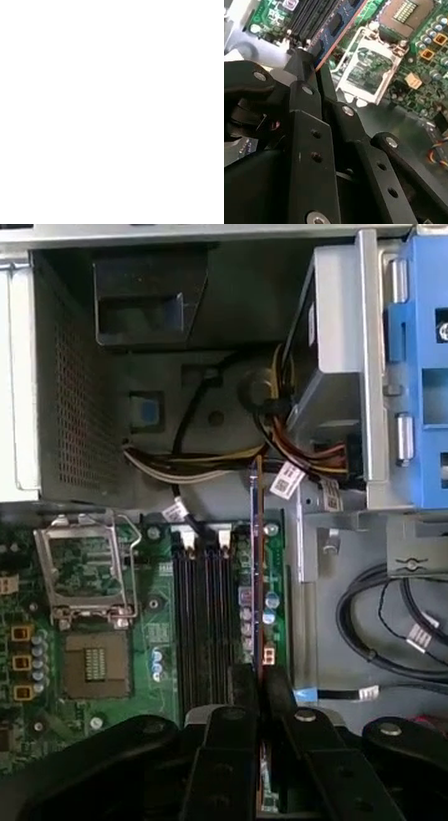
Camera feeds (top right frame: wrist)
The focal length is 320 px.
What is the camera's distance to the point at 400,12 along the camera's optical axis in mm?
289

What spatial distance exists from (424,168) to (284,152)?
0.173ft

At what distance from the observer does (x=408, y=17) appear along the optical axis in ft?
0.961

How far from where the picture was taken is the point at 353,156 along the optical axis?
0.325ft

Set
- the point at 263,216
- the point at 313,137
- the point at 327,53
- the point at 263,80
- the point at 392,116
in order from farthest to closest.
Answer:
the point at 392,116 > the point at 327,53 > the point at 263,80 > the point at 313,137 > the point at 263,216

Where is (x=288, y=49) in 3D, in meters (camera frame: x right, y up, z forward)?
(-0.042, 0.056, 0.279)

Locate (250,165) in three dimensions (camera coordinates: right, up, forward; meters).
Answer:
(-0.021, -0.013, 0.078)

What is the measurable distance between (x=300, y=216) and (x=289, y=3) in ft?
0.764

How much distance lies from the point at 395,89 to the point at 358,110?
54mm

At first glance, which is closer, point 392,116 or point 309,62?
point 309,62

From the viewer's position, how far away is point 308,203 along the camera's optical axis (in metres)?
0.068

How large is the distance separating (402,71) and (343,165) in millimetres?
243

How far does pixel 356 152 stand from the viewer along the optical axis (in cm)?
9.8

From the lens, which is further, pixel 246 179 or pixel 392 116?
pixel 392 116

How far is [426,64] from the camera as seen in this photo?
328 mm

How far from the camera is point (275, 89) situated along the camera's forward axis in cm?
11.3

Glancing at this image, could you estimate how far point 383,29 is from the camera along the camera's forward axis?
298mm

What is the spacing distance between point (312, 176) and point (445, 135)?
295 mm

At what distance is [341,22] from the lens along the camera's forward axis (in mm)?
146

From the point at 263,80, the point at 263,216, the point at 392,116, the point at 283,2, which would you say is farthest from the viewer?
the point at 392,116

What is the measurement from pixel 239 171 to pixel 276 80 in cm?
5.3

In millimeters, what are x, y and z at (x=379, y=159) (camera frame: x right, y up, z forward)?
(13, -14, 98)

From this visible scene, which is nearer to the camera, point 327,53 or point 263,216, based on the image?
point 263,216
